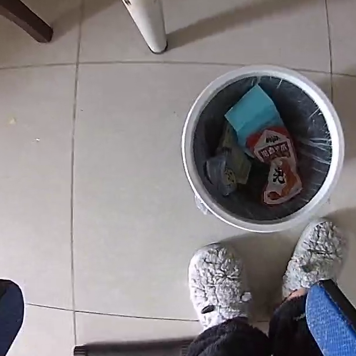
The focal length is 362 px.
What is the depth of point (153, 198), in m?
0.816
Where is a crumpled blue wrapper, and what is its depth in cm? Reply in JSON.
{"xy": [219, 170], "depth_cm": 64.2}
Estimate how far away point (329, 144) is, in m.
0.536
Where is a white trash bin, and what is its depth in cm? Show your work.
Location: (334, 138)
Edges: (262, 65), (262, 233)
Size in pixels = 233 - 65 = 168 px
True size ~ 25.7 cm
Distance from the camera = focal length * true size / size in pixels = 362 * 25.7 / 168 = 55.4 cm
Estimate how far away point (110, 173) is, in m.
0.821
